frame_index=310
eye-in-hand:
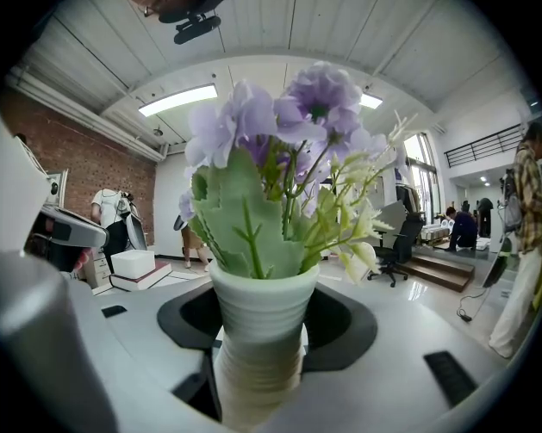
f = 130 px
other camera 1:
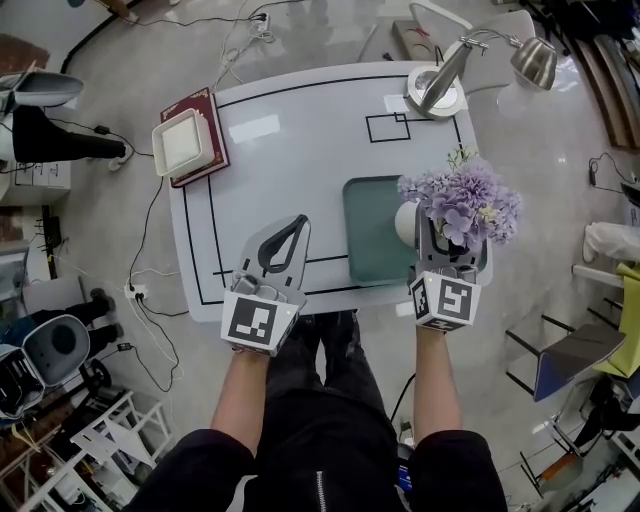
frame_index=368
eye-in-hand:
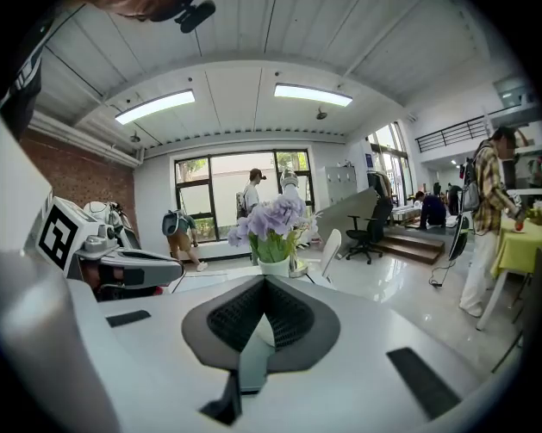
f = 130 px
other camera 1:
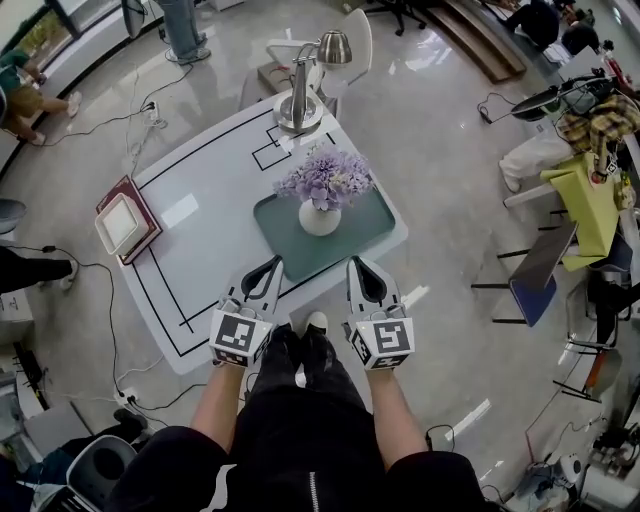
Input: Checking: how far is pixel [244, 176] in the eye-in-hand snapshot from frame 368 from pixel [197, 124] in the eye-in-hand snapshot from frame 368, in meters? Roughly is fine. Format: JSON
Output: {"value_m": 1.6}
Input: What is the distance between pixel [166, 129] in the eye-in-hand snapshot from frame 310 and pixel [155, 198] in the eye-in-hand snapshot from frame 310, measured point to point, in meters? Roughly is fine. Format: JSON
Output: {"value_m": 1.7}
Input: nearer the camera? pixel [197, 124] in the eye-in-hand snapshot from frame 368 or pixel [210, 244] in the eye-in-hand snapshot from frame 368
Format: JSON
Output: {"value": "pixel [197, 124] in the eye-in-hand snapshot from frame 368"}
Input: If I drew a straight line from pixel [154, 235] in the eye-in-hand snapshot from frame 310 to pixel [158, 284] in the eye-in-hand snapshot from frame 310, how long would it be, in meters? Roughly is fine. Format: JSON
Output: {"value_m": 3.5}
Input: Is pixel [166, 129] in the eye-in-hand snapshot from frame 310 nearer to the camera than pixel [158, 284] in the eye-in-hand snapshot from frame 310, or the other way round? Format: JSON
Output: {"value": "pixel [158, 284] in the eye-in-hand snapshot from frame 310"}
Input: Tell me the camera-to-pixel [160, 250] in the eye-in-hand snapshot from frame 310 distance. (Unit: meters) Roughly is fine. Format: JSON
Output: {"value_m": 2.7}
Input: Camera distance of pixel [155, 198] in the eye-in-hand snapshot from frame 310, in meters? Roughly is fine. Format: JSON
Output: {"value_m": 2.7}
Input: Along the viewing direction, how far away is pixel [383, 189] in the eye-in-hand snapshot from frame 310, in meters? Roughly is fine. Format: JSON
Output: {"value_m": 2.4}
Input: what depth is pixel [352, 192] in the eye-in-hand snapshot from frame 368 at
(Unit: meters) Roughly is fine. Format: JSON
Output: {"value_m": 2.9}
